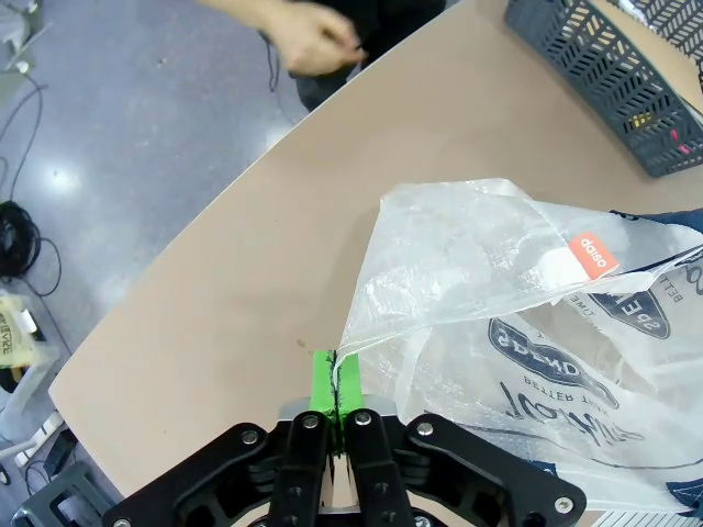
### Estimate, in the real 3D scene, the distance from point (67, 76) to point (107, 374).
188 cm

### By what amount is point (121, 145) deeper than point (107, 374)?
97 cm

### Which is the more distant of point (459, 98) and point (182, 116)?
point (182, 116)

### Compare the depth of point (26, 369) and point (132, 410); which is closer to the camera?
point (132, 410)

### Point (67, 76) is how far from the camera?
138 cm

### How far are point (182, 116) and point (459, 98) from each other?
133 cm

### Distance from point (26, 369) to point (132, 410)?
151 cm

